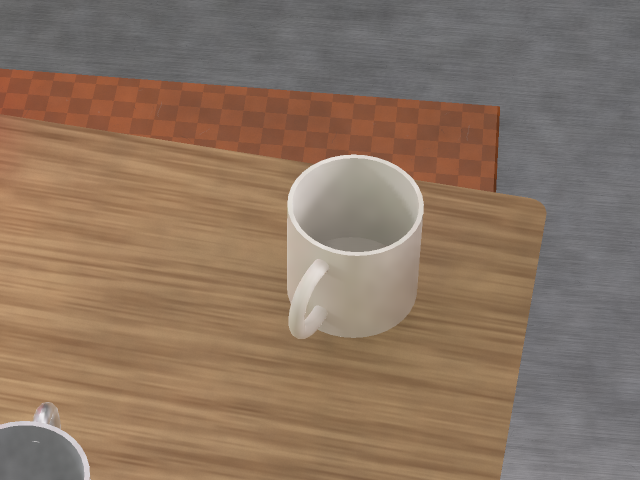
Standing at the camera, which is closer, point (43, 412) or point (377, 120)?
point (43, 412)

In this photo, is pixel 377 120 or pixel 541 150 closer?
pixel 377 120

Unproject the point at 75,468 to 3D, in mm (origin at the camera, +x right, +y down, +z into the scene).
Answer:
(-138, 129, 1179)

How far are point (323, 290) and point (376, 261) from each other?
0.148ft

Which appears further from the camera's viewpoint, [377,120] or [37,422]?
[377,120]

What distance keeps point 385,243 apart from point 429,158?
9.2cm

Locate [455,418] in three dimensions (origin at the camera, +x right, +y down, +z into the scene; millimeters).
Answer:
(84, 111, 1298)

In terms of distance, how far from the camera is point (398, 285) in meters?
1.315

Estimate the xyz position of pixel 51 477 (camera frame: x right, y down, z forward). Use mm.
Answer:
(-155, 137, 1206)

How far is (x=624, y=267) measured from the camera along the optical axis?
8.396 feet

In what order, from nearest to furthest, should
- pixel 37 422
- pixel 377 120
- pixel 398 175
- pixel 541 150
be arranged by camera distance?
pixel 37 422 → pixel 398 175 → pixel 377 120 → pixel 541 150

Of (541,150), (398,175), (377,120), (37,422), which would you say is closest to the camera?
(37,422)

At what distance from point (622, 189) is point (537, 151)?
12.2 cm

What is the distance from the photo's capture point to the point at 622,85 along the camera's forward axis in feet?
9.082

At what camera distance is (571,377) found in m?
2.446

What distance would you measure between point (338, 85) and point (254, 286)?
1416mm

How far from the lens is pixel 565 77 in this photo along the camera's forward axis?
277.7 cm

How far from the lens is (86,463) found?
1154 millimetres

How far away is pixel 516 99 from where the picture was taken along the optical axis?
2.748 meters

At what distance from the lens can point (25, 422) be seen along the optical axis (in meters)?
1.171

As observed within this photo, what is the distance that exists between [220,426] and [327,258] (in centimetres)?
12.3

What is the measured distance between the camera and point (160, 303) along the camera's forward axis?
1.355 m

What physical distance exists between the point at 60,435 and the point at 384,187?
29.5 centimetres
